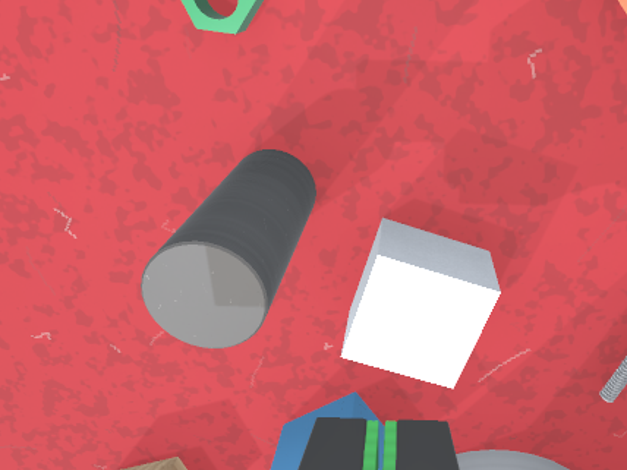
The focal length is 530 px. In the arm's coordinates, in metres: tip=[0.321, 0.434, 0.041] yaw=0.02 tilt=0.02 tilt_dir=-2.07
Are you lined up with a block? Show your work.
Block: at (421, 303)
Spot straight below the gripper: (392, 289)
Offset right in the picture ≈ 0.008 m
Offset up in the picture ≈ -0.004 m
Picture right, in the arm's axes = (cos(yaw), sin(yaw)) = (cos(0.02), sin(0.02)) = (1.000, 0.020)
Picture up, in the arm's axes = (-sin(yaw), cos(yaw)) = (-0.020, 1.000)
Move = offset right × picture right + offset up × picture up = 0.008 × (1.000, 0.020) + (-0.004) × (-0.020, 1.000) = (0.008, -0.004) m
Target = tip + move = (0.321, 0.434) + (0.008, -0.004) = (0.329, 0.430) m
Distance to move = √(0.008² + (-0.004)²) = 0.009 m
Lined up (within 0.02 m)? 0.009 < 0.02, so yes
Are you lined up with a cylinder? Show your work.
Cylinder: at (230, 252)
Spot straight below the gripper: (392, 289)
Offset right in the picture ≈ -0.028 m
Offset up in the picture ≈ 0.028 m
Picture right, in the arm's axes = (cos(yaw), sin(yaw)) = (cos(0.02), sin(0.02)) = (1.000, 0.020)
Picture up, in the arm's axes = (-sin(yaw), cos(yaw)) = (-0.020, 1.000)
Move = offset right × picture right + offset up × picture up = -0.028 × (1.000, 0.020) + 0.028 × (-0.020, 1.000) = (-0.029, 0.027) m
Target = tip + move = (0.321, 0.434) + (-0.029, 0.027) = (0.292, 0.461) m
Distance to move = √((-0.029)² + 0.027²) = 0.040 m
Lined up (within 0.02 m)? 0.040 ≥ 0.02, so no
